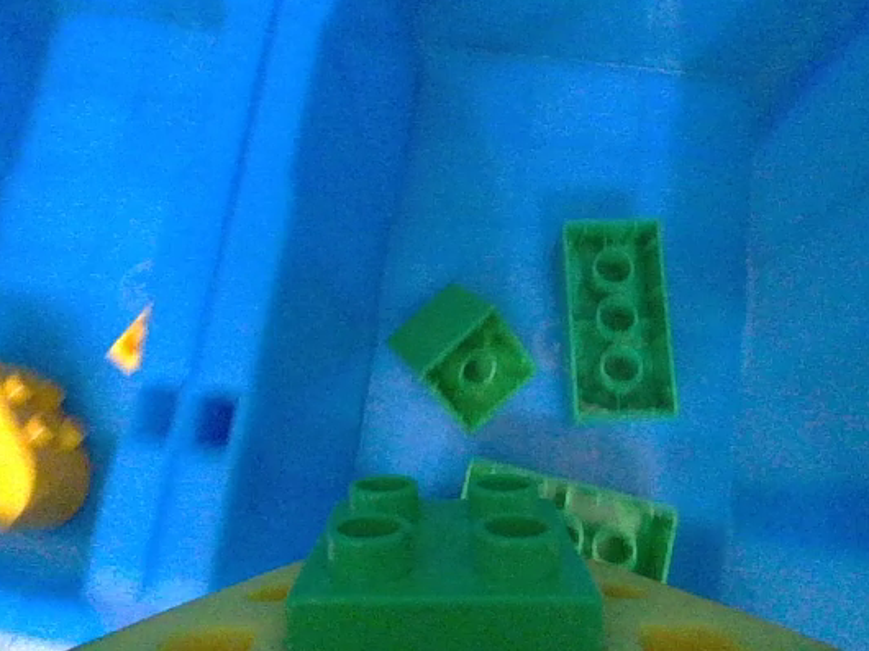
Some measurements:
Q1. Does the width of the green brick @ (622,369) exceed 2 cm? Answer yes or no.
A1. yes

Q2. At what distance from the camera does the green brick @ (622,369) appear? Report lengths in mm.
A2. ~201 mm

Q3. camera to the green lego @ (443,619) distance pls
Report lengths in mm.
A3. ~64 mm

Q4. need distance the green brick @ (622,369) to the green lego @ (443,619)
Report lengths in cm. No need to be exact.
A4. ~15 cm

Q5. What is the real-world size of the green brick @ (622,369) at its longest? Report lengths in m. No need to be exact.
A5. ~0.06 m

